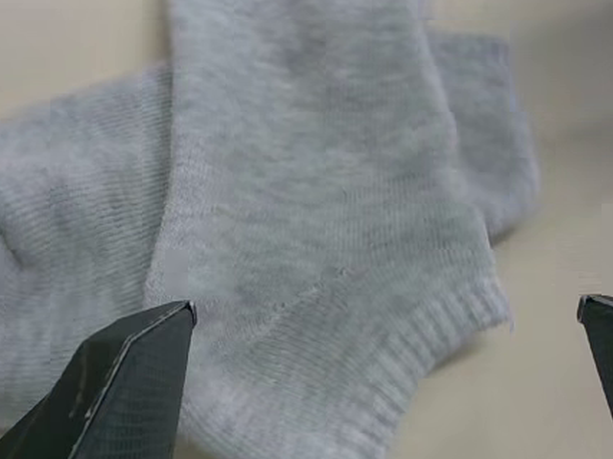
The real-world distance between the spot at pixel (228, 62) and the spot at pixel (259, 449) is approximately 10.1 centimeters.
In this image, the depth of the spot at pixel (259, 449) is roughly 11.6 centimeters.
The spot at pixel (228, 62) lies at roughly 15.7 centimeters from the camera.
